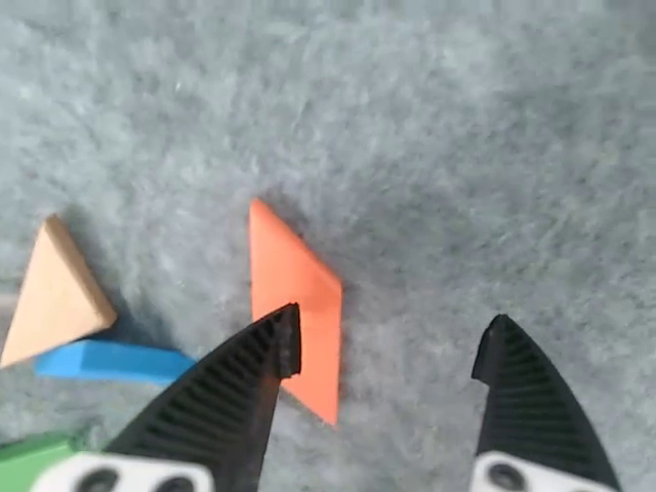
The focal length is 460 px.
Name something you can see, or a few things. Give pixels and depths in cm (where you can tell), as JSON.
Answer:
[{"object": "orange parallelogram", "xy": [300, 298]}, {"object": "tan triangle", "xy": [51, 297], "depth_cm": 12.9}]

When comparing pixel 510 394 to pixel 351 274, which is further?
pixel 351 274

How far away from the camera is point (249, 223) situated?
132mm

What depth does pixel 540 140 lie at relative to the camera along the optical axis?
129 mm

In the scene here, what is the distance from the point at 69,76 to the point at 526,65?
11.8 centimetres

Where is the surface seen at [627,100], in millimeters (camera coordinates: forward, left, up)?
(126, -79, 40)

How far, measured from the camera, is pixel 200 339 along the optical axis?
14.4 cm

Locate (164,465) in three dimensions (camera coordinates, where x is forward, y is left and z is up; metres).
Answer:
(0.073, 0.027, -0.034)

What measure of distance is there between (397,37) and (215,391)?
0.095 metres

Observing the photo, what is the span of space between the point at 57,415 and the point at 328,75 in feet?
0.451

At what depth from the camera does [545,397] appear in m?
0.092

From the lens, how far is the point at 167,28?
0.379 ft

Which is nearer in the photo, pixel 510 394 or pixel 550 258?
pixel 510 394

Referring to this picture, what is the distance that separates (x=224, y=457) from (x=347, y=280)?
0.229 feet

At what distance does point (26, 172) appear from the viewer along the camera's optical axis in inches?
4.91

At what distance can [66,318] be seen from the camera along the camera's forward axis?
0.131 m

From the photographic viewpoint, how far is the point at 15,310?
138 mm

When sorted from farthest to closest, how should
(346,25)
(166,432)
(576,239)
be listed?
(576,239) > (346,25) > (166,432)
